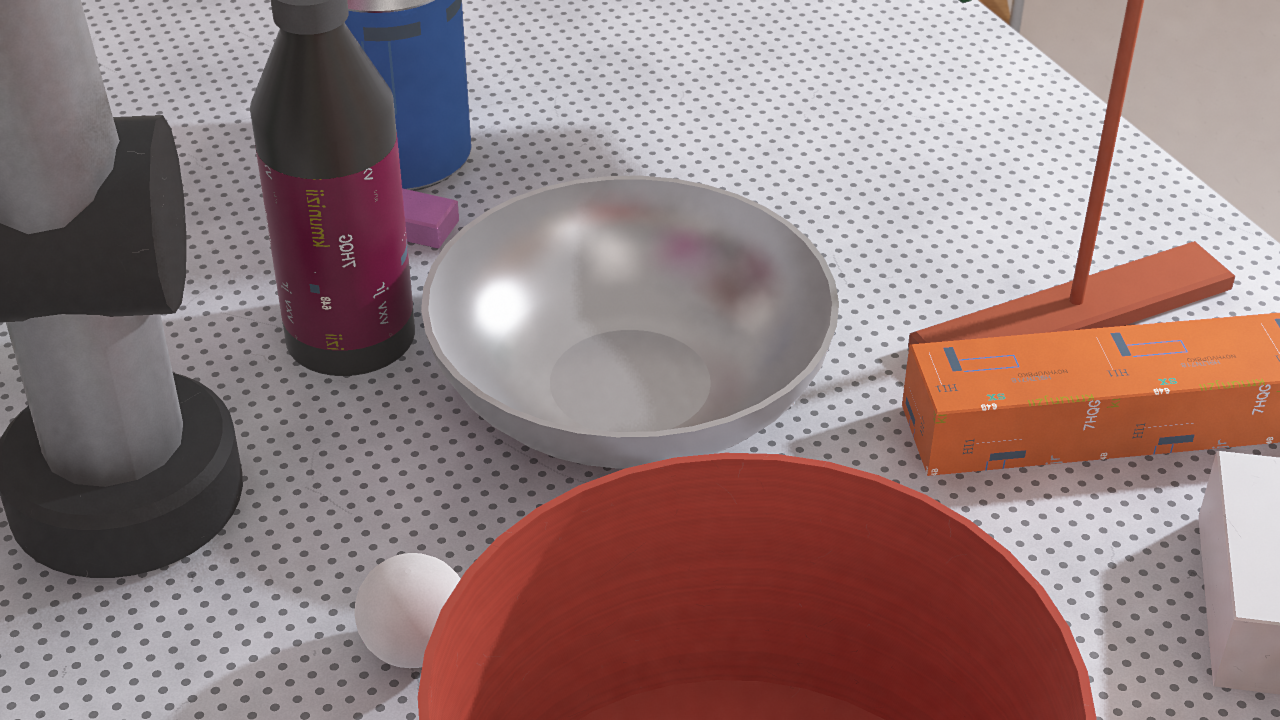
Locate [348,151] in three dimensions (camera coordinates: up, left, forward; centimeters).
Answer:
(8.5, 11.8, 76.6)

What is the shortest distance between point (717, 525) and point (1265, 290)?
369 mm

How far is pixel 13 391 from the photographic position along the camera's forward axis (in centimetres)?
83.2

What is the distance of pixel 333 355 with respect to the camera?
2.734 feet

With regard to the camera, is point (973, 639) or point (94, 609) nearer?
point (973, 639)

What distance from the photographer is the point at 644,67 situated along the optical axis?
1.038 meters

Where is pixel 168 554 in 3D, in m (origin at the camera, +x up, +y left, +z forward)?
(-0.077, 0.186, 0.745)

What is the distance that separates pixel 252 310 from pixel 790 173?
11.01 inches

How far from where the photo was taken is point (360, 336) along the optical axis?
828 millimetres

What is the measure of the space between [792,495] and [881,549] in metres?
0.036

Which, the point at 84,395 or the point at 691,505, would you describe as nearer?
the point at 691,505

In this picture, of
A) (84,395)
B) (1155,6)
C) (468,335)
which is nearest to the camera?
(84,395)

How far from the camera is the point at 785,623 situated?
683mm

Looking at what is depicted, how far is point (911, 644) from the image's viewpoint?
66.0cm

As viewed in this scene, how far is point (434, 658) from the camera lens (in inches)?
22.45

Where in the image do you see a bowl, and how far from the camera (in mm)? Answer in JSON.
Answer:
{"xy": [630, 318], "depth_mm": 865}

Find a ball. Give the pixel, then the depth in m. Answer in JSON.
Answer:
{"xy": [403, 606], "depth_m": 0.686}

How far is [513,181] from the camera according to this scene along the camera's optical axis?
95.5 cm

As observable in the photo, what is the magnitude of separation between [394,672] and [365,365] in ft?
0.571
